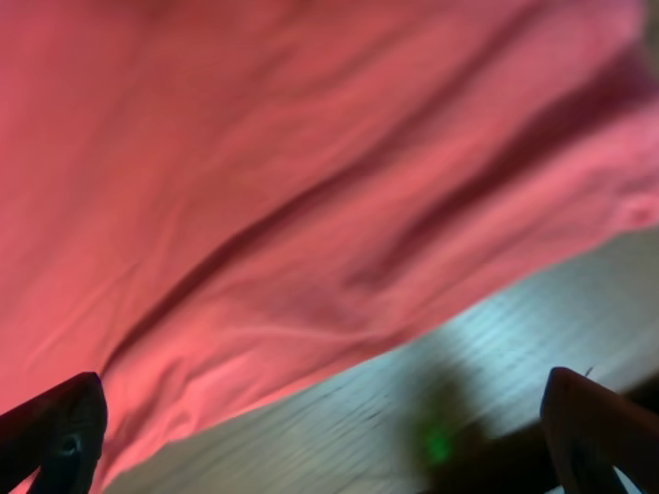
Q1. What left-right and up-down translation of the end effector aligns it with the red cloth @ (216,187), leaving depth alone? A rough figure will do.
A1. 5 centimetres left and 1 centimetre up.

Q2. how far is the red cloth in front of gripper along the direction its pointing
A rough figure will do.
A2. 14 centimetres.

